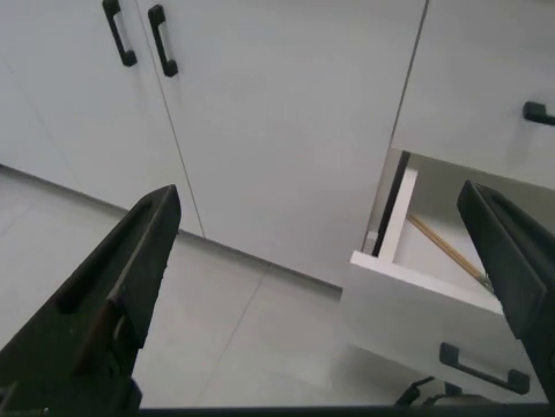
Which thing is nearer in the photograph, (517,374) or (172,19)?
(517,374)

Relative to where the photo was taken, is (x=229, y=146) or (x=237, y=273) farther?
(x=237, y=273)

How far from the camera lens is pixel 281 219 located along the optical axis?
0.772m

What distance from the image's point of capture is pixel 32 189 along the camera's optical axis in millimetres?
1193

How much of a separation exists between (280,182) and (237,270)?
404mm

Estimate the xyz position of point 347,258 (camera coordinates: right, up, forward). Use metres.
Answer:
(0.140, -0.101, 0.777)

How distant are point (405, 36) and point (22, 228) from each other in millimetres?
1130

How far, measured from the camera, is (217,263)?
103.3cm

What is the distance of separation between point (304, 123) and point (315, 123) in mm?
17

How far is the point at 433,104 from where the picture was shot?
0.473m

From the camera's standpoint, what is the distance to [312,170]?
0.640 metres

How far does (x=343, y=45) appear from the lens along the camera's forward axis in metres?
0.465

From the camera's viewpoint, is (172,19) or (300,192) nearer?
(172,19)

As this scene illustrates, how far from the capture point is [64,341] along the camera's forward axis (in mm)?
74

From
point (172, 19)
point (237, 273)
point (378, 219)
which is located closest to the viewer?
point (172, 19)

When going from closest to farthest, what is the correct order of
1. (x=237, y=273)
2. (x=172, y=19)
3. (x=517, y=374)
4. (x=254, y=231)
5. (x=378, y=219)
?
(x=517, y=374), (x=172, y=19), (x=378, y=219), (x=254, y=231), (x=237, y=273)

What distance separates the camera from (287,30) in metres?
0.482

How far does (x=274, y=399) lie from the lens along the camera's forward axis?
0.828 metres

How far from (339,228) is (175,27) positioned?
42.8cm

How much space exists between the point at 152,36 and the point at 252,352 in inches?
26.81

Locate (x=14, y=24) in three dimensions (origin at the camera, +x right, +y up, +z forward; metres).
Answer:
(-0.457, 0.318, 0.683)

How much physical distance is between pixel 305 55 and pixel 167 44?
21.8 cm

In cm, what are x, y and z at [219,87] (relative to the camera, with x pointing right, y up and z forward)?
(-9.1, 18.6, 59.2)
